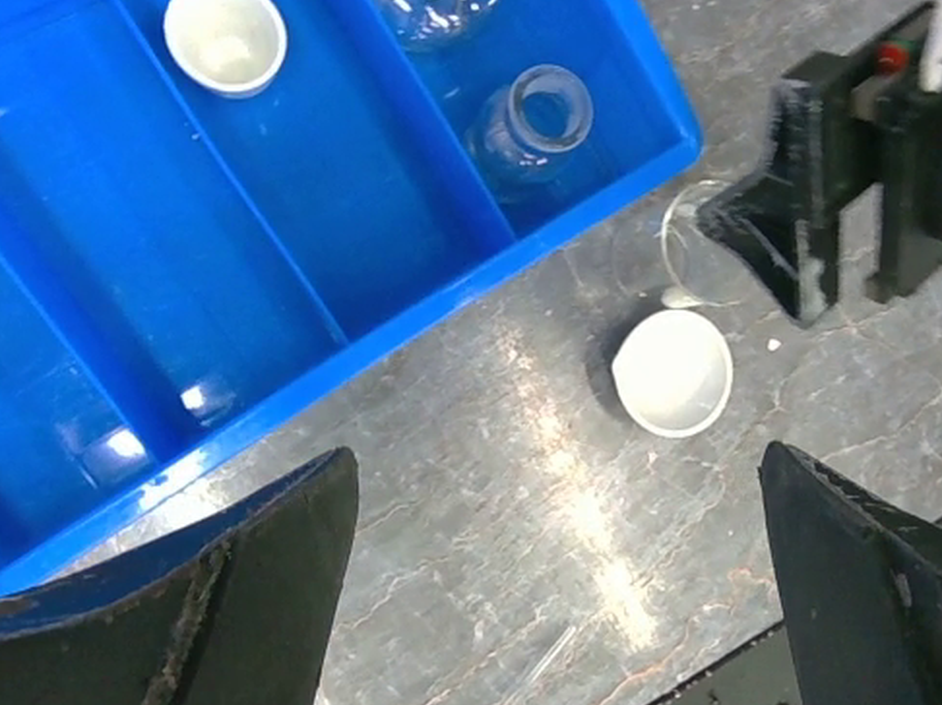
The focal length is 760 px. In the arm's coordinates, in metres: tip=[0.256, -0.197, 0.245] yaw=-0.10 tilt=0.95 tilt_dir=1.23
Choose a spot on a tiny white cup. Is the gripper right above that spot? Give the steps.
Tiny white cup: pixel (227, 37)
Where the gripper would land: (410, 423)
Error right in the picture ≈ -0.082 m
Error up in the picture ≈ 0.164 m
Picture right, in the arm's axes = (cos(yaw), sin(yaw)) = (cos(-0.10), sin(-0.10)) = (0.995, -0.100)
Picture up, in the arm's axes = (-sin(yaw), cos(yaw)) = (0.100, 0.995)
Move = error right × picture right + error up × picture up = -0.082 × (0.995, -0.100) + 0.164 × (0.100, 0.995) = (-0.065, 0.171) m
New position = tip + move = (0.256, -0.197) + (-0.065, 0.171) = (0.191, -0.026) m
Length of the move = √((-0.065)² + 0.171²) = 0.183 m
Lined up (within 0.02 m)? 0.183 ≥ 0.02, so no
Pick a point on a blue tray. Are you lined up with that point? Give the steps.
Blue tray: pixel (175, 260)
Where the gripper would land: (410, 423)
Error right in the picture ≈ -0.104 m
Error up in the picture ≈ 0.073 m
Picture right, in the arm's axes = (cos(yaw), sin(yaw)) = (cos(-0.10), sin(-0.10)) = (0.995, -0.100)
Picture up, in the arm's axes = (-sin(yaw), cos(yaw)) = (0.100, 0.995)
Move = error right × picture right + error up × picture up = -0.104 × (0.995, -0.100) + 0.073 × (0.100, 0.995) = (-0.096, 0.083) m
New position = tip + move = (0.256, -0.197) + (-0.096, 0.083) = (0.160, -0.114) m
Length of the move = √((-0.096)² + 0.083²) = 0.127 m
Lined up (within 0.02 m)? 0.127 ≥ 0.02, so no
